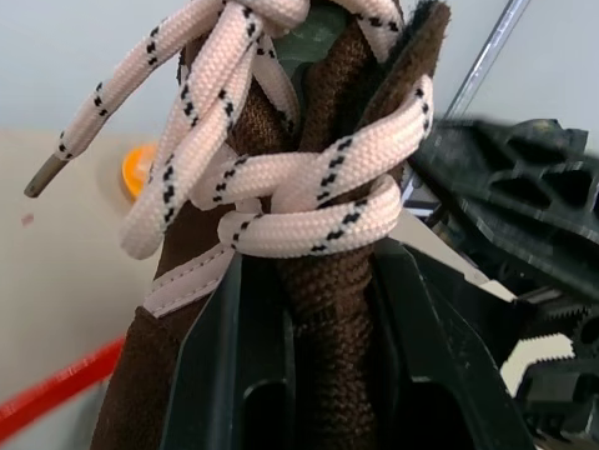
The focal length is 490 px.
### Which is closer to the camera if you compare point <498, 176> and point <569, 0>? Format: JSON
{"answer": "point <498, 176>"}

### Which one is more in the foreground, point <125, 73> or point <402, 134>? Format: JSON
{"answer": "point <402, 134>"}

### If I'm looking through this camera, how far away is point <161, 303> in m? Format: JSON
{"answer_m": 0.104}

### how about point <341, 394>, is it farther than 0.03 m from the camera
Format: JSON
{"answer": true}

